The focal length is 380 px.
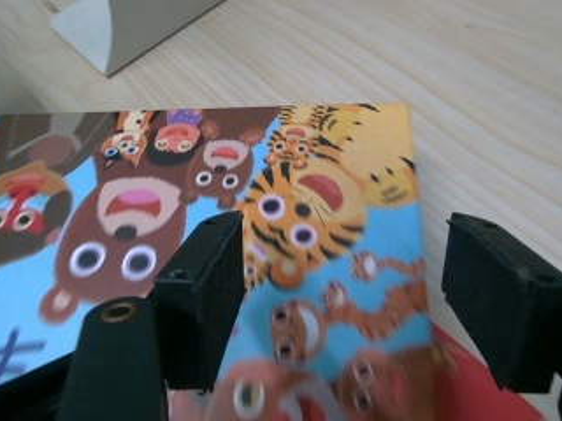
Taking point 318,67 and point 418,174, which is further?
point 318,67

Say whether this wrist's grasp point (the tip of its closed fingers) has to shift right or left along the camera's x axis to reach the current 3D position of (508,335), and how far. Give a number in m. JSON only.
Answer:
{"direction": "right", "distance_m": 0.026}

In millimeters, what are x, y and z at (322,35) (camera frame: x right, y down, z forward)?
(24, -100, 216)

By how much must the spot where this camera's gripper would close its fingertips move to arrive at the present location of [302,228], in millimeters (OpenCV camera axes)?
(-9, 0, 12)

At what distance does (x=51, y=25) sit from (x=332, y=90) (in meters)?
0.201

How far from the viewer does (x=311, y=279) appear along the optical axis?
11.5cm

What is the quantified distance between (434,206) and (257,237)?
3.09 inches

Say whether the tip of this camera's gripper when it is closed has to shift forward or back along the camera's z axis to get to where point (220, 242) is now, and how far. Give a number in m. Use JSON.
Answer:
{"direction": "back", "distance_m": 0.031}

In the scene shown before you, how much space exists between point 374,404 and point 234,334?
0.140 ft

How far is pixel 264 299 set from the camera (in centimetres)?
11.5

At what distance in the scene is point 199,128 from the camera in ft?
0.493

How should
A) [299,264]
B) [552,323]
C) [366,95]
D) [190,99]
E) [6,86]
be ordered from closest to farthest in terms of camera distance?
[552,323], [299,264], [366,95], [190,99], [6,86]

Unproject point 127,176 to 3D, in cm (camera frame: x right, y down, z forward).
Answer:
(-5.6, -1.3, 14.4)

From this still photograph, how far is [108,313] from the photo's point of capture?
0.213ft

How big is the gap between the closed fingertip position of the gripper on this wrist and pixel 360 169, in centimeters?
3.1

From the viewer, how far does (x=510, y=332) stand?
0.223ft

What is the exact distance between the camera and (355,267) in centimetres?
11.5

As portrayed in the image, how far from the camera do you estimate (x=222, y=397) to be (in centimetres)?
10.4

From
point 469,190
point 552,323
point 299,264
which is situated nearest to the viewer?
point 552,323

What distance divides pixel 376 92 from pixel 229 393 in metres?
0.152

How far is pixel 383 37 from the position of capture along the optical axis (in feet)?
0.679

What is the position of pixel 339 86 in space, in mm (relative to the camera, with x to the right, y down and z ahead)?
(31, -64, 195)

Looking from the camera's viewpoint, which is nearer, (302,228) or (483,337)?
(483,337)

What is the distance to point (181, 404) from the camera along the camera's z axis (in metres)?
0.088

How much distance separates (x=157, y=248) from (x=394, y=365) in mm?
82

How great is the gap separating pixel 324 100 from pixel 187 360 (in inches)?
6.03

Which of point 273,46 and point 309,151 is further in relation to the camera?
point 273,46
